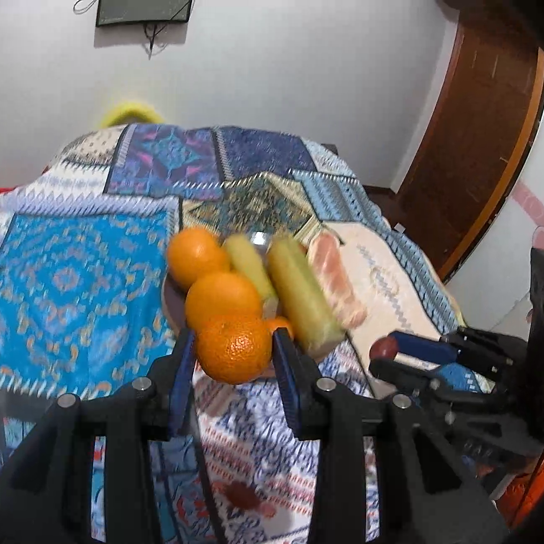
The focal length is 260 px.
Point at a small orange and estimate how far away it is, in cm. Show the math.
Position in the image: (233, 346)
Edge pixels: (234, 316), (234, 384)
Apparent size = 384 − 316 = 68 px
True size ≈ 3.2 cm
Depth = focal length × true size / apparent size = 260 × 3.2 / 68 = 12.2 cm
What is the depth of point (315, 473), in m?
0.154
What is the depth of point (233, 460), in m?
0.157
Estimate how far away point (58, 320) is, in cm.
19.8
